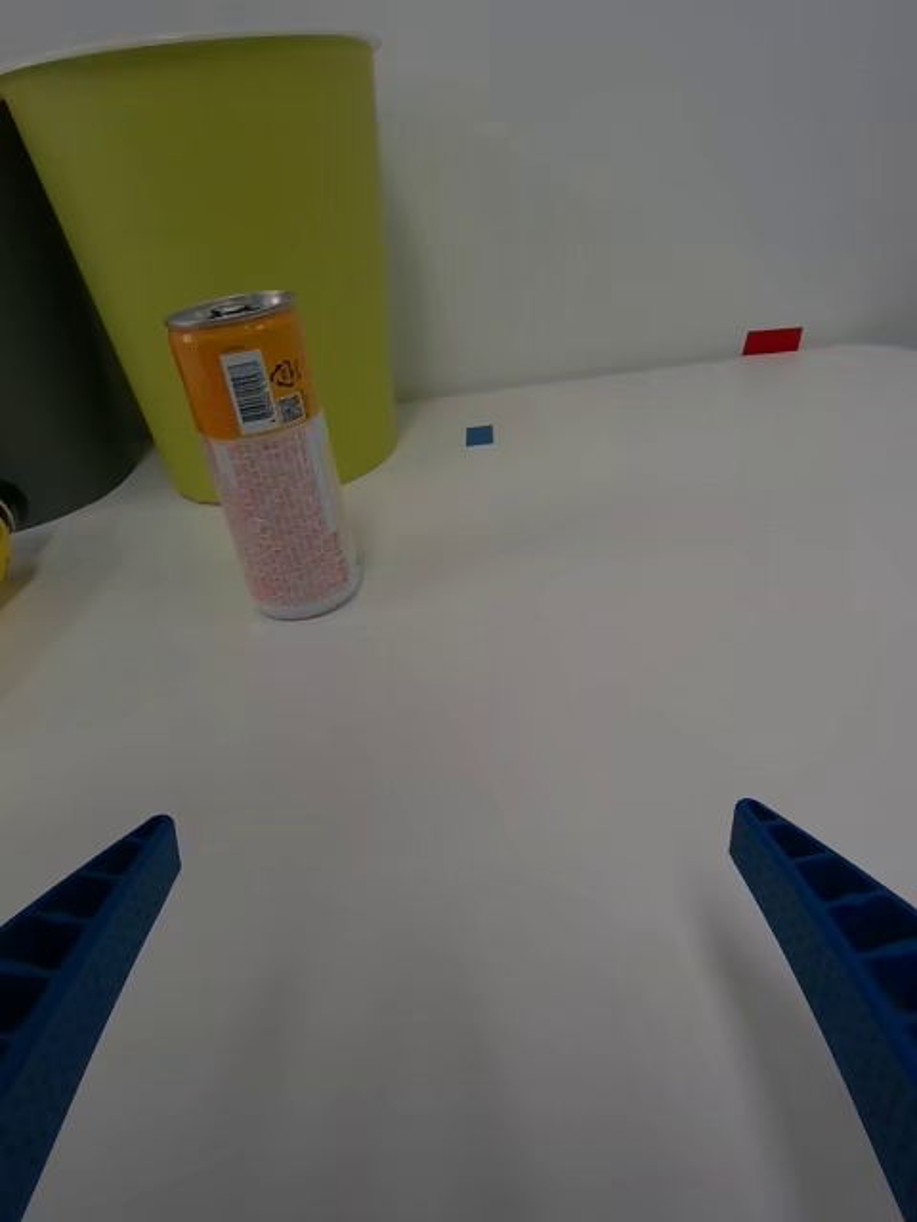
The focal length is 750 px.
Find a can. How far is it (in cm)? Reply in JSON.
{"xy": [249, 388], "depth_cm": 28.3}
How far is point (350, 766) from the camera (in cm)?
25.8
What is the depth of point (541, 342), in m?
0.591
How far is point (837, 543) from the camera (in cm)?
34.0
